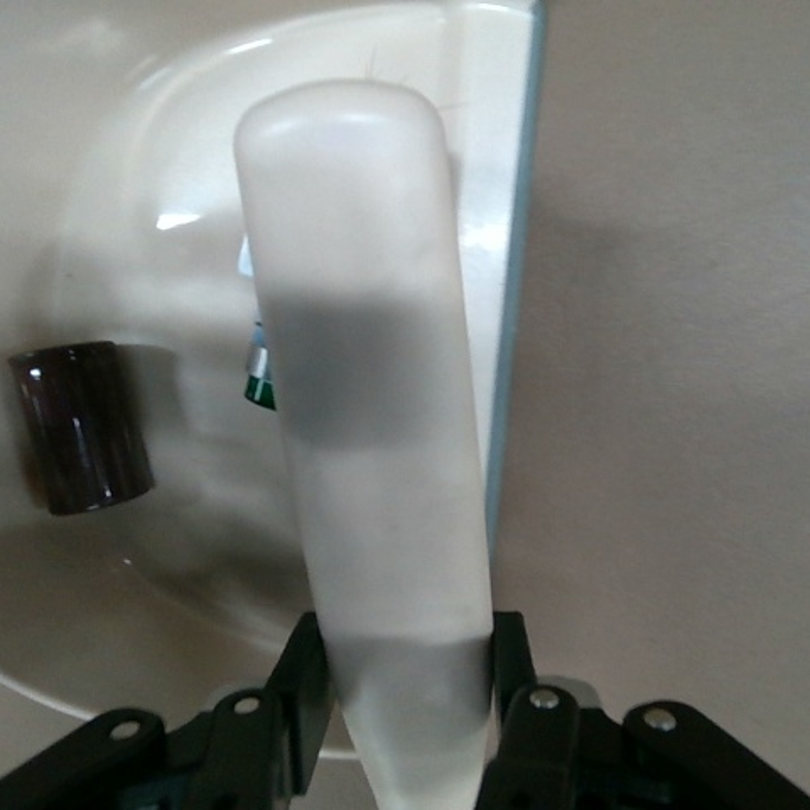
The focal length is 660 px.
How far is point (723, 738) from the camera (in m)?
0.10
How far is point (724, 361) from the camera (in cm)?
19.1
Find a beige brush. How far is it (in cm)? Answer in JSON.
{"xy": [363, 338], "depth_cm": 12.5}
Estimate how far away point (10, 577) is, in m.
0.19
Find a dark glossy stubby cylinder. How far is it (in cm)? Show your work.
Pixel: (81, 426)
Endpoints: (61, 346), (104, 506)
Span in pixels = √((104 − 61)² + (506 − 346)²) = 166 px
Physical span ≈ 4.9 cm
Distance from the camera = focal length × physical span ÷ span in pixels = 660 × 4.9 ÷ 166 = 19.5 cm
